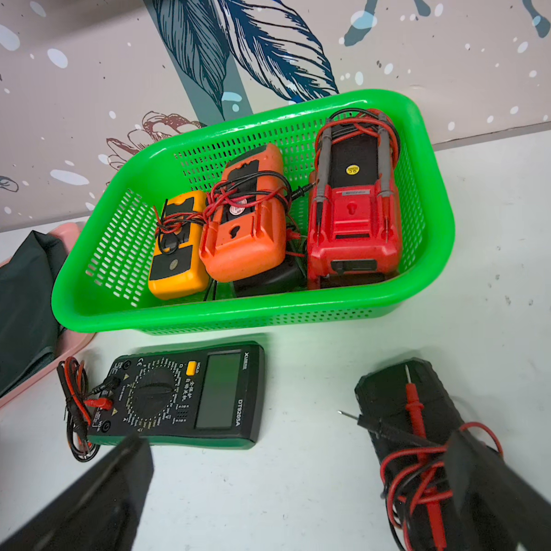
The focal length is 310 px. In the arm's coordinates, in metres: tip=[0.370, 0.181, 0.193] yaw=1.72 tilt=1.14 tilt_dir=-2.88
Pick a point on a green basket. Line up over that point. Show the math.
Green basket: pixel (103, 299)
Going straight down, the gripper lands at: (353, 499)
Error right in the picture ≈ -0.251 m
Error up in the picture ≈ 0.168 m
Picture right, in the arm's axes = (cos(yaw), sin(yaw)) = (cos(1.72), sin(1.72)) = (-0.149, 0.989)
Picture up, in the arm's axes = (-sin(yaw), cos(yaw)) = (-0.989, -0.149)
Move = error right × picture right + error up × picture up = -0.251 × (-0.149, 0.989) + 0.168 × (-0.989, -0.149) = (-0.129, -0.273) m
Goal = tip + move = (0.370, 0.181) + (-0.129, -0.273) = (0.241, -0.092) m
Length of the move = √((-0.129)² + (-0.273)²) = 0.302 m
Already lined up (within 0.02 m)? 0.302 ≥ 0.02, so no
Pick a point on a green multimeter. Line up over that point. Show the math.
Green multimeter: pixel (185, 396)
Going straight down, the gripper lands at: (353, 499)
Error right in the picture ≈ -0.144 m
Error up in the picture ≈ 0.072 m
Picture right, in the arm's axes = (cos(yaw), sin(yaw)) = (cos(1.72), sin(1.72)) = (-0.149, 0.989)
Picture up, in the arm's axes = (-sin(yaw), cos(yaw)) = (-0.989, -0.149)
Move = error right × picture right + error up × picture up = -0.144 × (-0.149, 0.989) + 0.072 × (-0.989, -0.149) = (-0.050, -0.153) m
Goal = tip + move = (0.370, 0.181) + (-0.050, -0.153) = (0.320, 0.028) m
Length of the move = √((-0.050)² + (-0.153)²) = 0.161 m
Already lined up (within 0.02 m)? 0.161 ≥ 0.02, so no
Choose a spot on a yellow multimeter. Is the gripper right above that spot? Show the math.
Yellow multimeter: pixel (179, 276)
Going straight down, the gripper lands at: (353, 499)
Error right in the picture ≈ -0.173 m
Error up in the picture ≈ 0.196 m
Picture right, in the arm's axes = (cos(yaw), sin(yaw)) = (cos(1.72), sin(1.72)) = (-0.149, 0.989)
Picture up, in the arm's axes = (-sin(yaw), cos(yaw)) = (-0.989, -0.149)
Move = error right × picture right + error up × picture up = -0.173 × (-0.149, 0.989) + 0.196 × (-0.989, -0.149) = (-0.168, -0.200) m
Goal = tip + move = (0.370, 0.181) + (-0.168, -0.200) = (0.202, -0.019) m
Length of the move = √((-0.168)² + (-0.200)²) = 0.261 m
Lined up (within 0.02 m)? 0.261 ≥ 0.02, so no
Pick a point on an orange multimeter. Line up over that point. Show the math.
Orange multimeter: pixel (244, 236)
Going straight down, the gripper lands at: (353, 499)
Error right in the picture ≈ -0.071 m
Error up in the picture ≈ 0.181 m
Picture right, in the arm's axes = (cos(yaw), sin(yaw)) = (cos(1.72), sin(1.72)) = (-0.149, 0.989)
Picture up, in the arm's axes = (-sin(yaw), cos(yaw)) = (-0.989, -0.149)
Move = error right × picture right + error up × picture up = -0.071 × (-0.149, 0.989) + 0.181 × (-0.989, -0.149) = (-0.168, -0.097) m
Goal = tip + move = (0.370, 0.181) + (-0.168, -0.097) = (0.202, 0.084) m
Length of the move = √((-0.168)² + (-0.097)²) = 0.194 m
Already lined up (within 0.02 m)? 0.194 ≥ 0.02, so no
